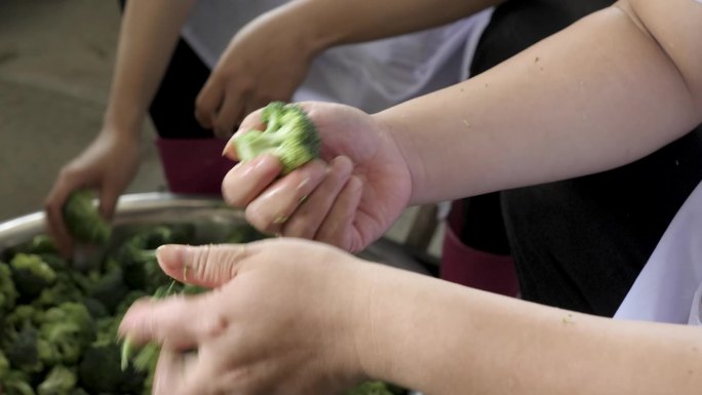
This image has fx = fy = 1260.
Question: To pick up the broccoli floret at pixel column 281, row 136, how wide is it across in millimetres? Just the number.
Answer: 44

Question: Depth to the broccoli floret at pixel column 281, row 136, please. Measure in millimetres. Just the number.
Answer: 771

